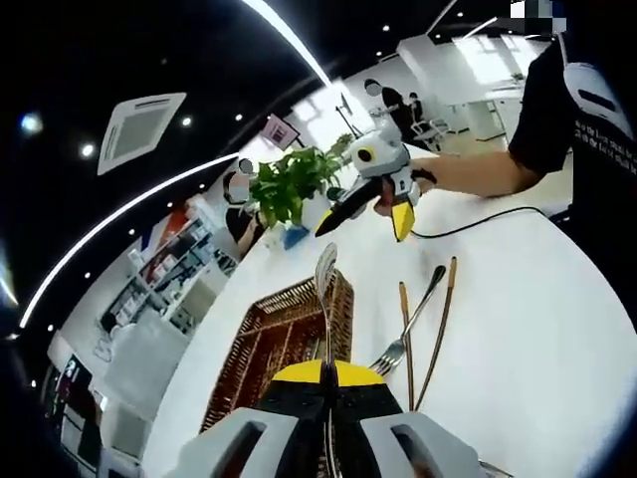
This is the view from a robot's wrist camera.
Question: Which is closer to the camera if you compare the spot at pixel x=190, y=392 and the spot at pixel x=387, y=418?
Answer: spot at pixel x=387, y=418

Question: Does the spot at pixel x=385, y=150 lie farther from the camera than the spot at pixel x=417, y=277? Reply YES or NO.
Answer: NO

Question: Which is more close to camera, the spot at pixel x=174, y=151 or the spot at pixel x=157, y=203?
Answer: spot at pixel x=174, y=151

